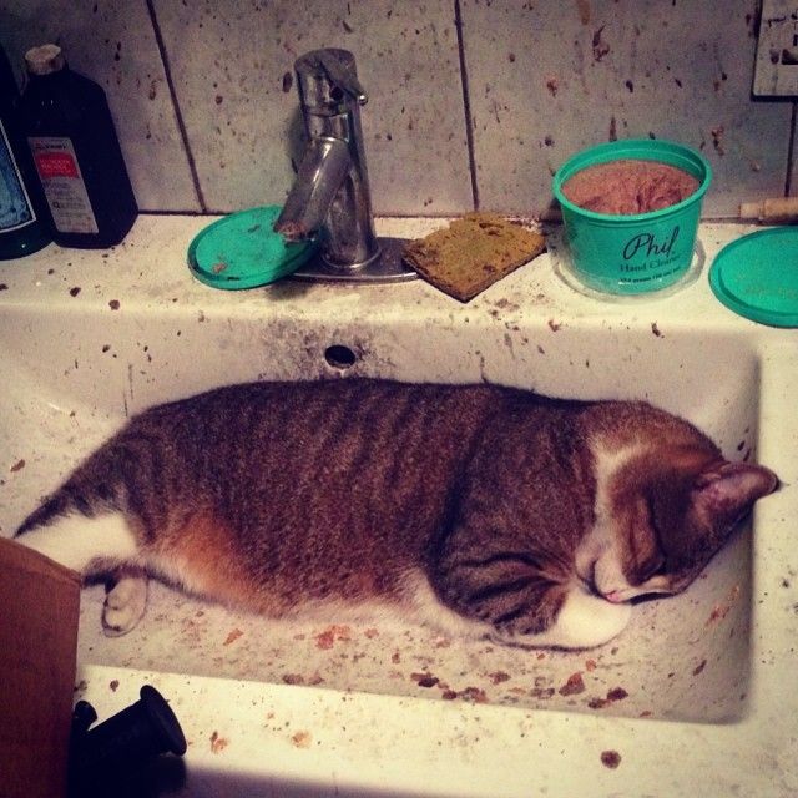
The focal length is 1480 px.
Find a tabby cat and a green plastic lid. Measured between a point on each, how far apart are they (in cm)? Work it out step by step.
Tabby cat: pixel (404, 504), depth ≈ 112.8 cm
Green plastic lid: pixel (246, 251), depth ≈ 118.8 cm
Gap across the image ≈ 23.6 cm
Depth gap = 118.8 − 112.8 = 6.0 cm
Distance = √(gap across the image² + depth gap²) = √(23.6² + 6.0²) = 24.4 cm
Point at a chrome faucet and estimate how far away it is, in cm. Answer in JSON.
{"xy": [337, 177], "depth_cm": 105.4}
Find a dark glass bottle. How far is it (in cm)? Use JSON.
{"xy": [75, 152], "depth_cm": 114.9}
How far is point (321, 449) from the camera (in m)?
1.15
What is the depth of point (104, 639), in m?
1.10
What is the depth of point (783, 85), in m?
1.05
